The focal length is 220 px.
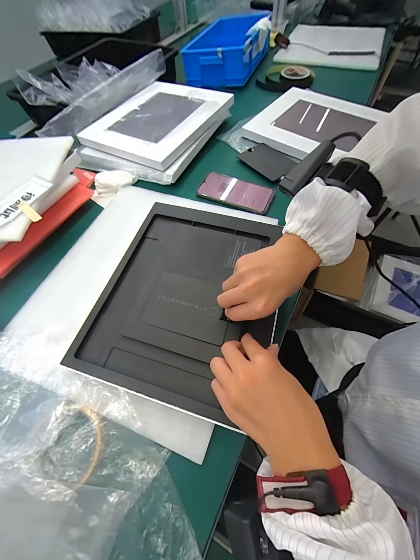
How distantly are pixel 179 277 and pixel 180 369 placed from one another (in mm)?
128

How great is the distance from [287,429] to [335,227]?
0.639 feet

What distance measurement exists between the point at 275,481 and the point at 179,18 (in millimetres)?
1492

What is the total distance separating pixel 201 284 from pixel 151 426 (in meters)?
0.187

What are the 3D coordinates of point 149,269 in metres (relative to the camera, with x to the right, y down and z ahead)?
(-0.093, -0.016, 0.341)

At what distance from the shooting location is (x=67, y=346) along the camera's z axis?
301mm

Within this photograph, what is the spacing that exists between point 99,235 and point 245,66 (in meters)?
0.660

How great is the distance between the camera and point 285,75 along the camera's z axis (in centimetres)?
64.7

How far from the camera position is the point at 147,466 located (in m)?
0.246

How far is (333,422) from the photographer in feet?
1.203

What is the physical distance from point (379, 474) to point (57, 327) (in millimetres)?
459

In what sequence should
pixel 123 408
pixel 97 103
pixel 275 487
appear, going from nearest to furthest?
pixel 275 487
pixel 123 408
pixel 97 103

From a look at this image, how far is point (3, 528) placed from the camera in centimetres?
21.7

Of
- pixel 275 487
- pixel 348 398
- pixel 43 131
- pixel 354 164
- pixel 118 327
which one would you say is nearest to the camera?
pixel 275 487

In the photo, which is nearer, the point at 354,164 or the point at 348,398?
the point at 354,164

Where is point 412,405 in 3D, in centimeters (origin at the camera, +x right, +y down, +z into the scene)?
(22.1, 13.8, 24.0)

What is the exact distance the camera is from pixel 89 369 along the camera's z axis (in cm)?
27.3

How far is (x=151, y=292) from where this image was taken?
1.052ft

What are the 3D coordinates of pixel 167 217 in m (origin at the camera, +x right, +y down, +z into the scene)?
(-0.077, -0.112, 0.392)

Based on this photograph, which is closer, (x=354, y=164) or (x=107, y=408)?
(x=354, y=164)

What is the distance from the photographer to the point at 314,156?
0.267 metres

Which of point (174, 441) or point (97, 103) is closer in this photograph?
point (174, 441)

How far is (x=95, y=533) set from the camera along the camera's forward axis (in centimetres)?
22.1
